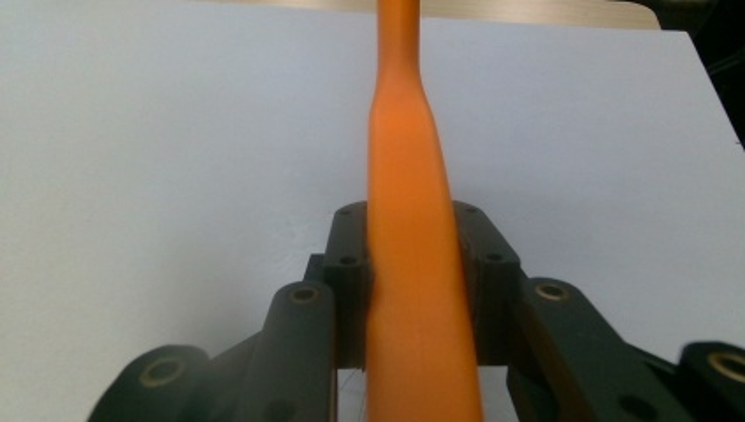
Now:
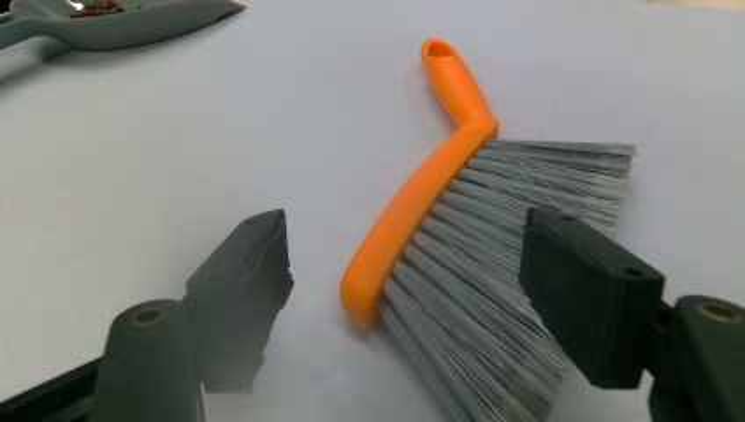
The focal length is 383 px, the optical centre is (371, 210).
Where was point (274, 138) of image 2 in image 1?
[42, 252]
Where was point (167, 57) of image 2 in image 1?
out of view
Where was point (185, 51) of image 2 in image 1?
out of view
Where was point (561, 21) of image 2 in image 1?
[345, 50]
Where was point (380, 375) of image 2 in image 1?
out of view
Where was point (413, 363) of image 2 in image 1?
out of view
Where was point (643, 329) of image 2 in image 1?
on the gripper
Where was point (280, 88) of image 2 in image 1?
[47, 182]
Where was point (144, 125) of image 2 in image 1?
out of view
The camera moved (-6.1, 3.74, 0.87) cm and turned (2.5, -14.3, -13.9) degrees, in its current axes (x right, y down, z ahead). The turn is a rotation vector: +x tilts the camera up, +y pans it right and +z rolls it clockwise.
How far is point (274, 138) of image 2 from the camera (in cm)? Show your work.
Same point in image 1: (42, 252)
Lens distortion: small
With the camera's turn undone = (42, 252) rotated by (-2.5, 14.3, 13.9) degrees = (178, 203)
Shift in x = 178 - 274 = -96 px
Pixels from centre = 178 - 371 = -193 px
Depth = (focal length * move right - pixels from centre * move ahead) / shift = (383 * (-6.1) - (-193) * 0.87) / (-96) = (-2336.3 - (-167.91)) / (-96) = -2168.39 / (-96) = 22.6 cm
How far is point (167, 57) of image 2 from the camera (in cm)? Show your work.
Same point in image 1: out of view, so can't triangulate
Depth by eye ≈ 30.9 cm
